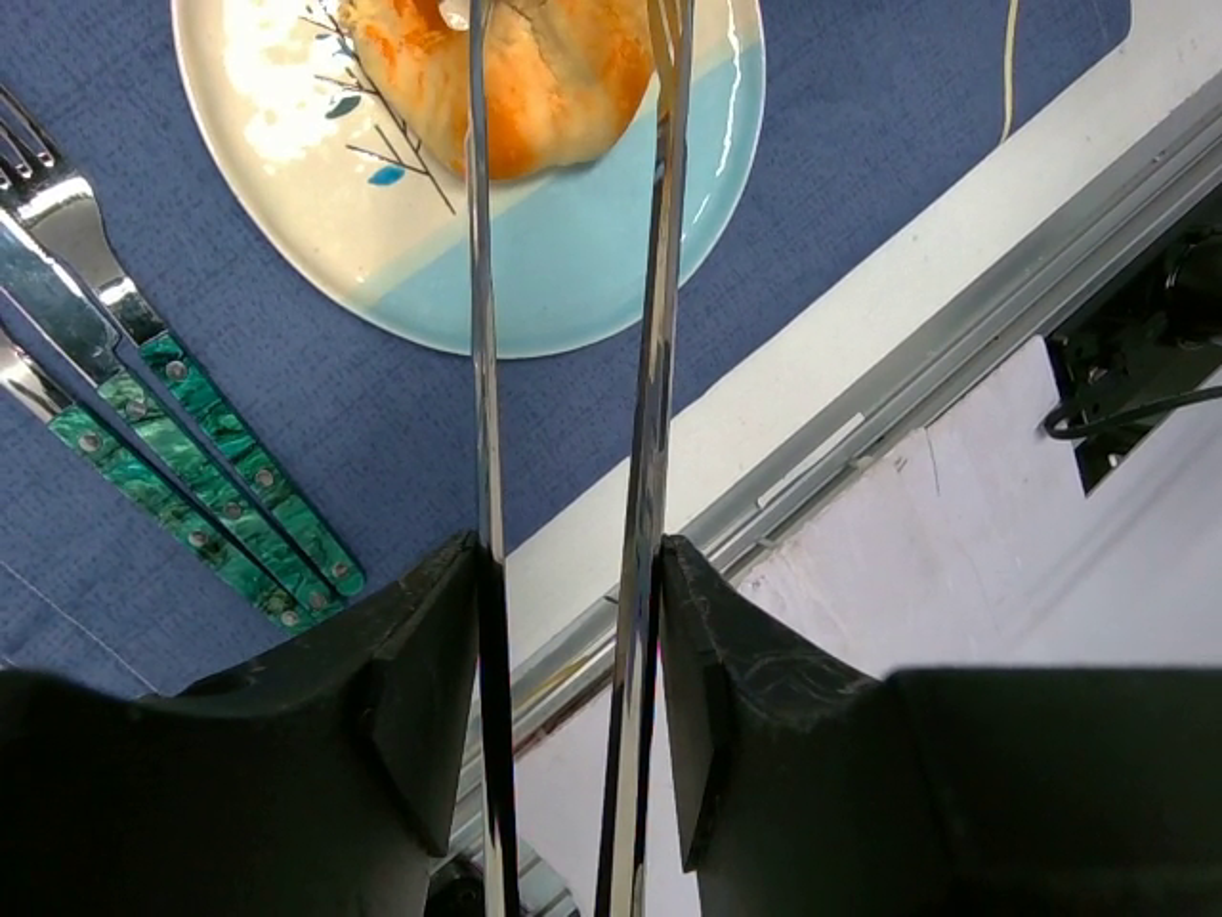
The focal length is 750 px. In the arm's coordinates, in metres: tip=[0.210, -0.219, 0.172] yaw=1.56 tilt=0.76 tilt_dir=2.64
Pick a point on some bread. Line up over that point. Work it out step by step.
Bread: at (526, 77)
Going straight down, the gripper lands at: (418, 423)
Offset right in the image ≈ 0.031 m
Offset up in the image ≈ 0.115 m
Image right, in the arm's axes = (cos(yaw), sin(yaw)) = (cos(1.56), sin(1.56)) = (0.011, 1.000)
Image up, in the arm's axes = (-sin(yaw), cos(yaw)) = (-1.000, 0.011)
Move = offset right × image right + offset up × image up = 0.031 × (0.011, 1.000) + 0.115 × (-1.000, 0.011) = (-0.115, 0.032) m
New position = tip + move = (0.210, -0.219) + (-0.115, 0.032) = (0.095, -0.187) m
Distance to move = √((-0.115)² + 0.032²) = 0.119 m
Lined up already (within 0.02 m)? 0.119 ≥ 0.02, so no
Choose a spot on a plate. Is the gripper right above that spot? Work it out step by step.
Plate: at (556, 287)
Going straight down, the gripper lands at: (418, 423)
Offset right in the image ≈ 0.054 m
Offset up in the image ≈ 0.051 m
Image right, in the arm's axes = (cos(yaw), sin(yaw)) = (cos(1.56), sin(1.56)) = (0.011, 1.000)
Image up, in the arm's axes = (-sin(yaw), cos(yaw)) = (-1.000, 0.011)
Move = offset right × image right + offset up × image up = 0.054 × (0.011, 1.000) + 0.051 × (-1.000, 0.011) = (-0.050, 0.055) m
New position = tip + move = (0.210, -0.219) + (-0.050, 0.055) = (0.160, -0.164) m
Distance to move = √((-0.050)² + 0.055²) = 0.074 m
Lined up (within 0.02 m)? 0.074 ≥ 0.02, so no
